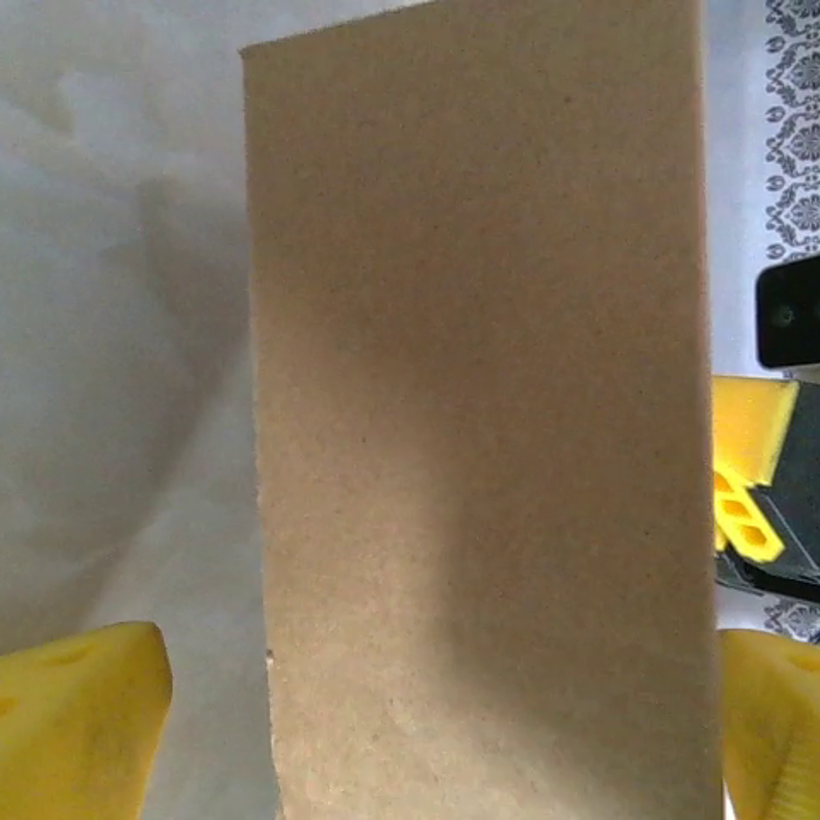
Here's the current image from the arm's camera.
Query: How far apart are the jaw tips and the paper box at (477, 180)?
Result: 6 centimetres
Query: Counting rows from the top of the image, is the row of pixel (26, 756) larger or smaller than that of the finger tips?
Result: larger
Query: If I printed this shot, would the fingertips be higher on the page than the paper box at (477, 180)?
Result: no
